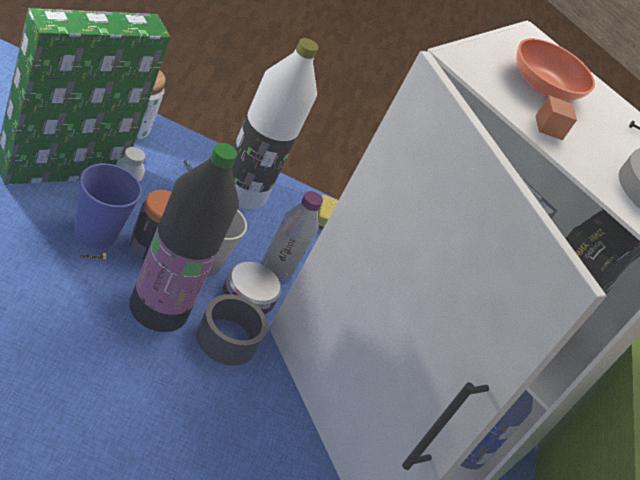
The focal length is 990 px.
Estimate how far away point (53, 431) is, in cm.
123.0
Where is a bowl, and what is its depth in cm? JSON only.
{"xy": [553, 70], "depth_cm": 123.3}
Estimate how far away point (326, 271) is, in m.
1.345
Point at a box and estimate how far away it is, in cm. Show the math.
Pixel: (78, 92)
Edge pixels: (11, 84), (144, 113)
Size in pixels = sqrt((144 - 11)^2 + (113 - 84)^2) = 136 px
True size: about 19.9 cm
Depth = focal length * true size / size in pixels = 990 * 19.9 / 136 = 144.9 cm
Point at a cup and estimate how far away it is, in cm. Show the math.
Pixel: (101, 217)
Edge pixels: (82, 243), (120, 167)
Size in pixels = sqrt((120 - 82)^2 + (243 - 167)^2) = 85 px
True size: about 12.5 cm
Depth = focal length * true size / size in pixels = 990 * 12.5 / 85 = 145.6 cm
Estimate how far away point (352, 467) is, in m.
1.316
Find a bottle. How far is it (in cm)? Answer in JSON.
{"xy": [293, 237], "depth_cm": 149.2}
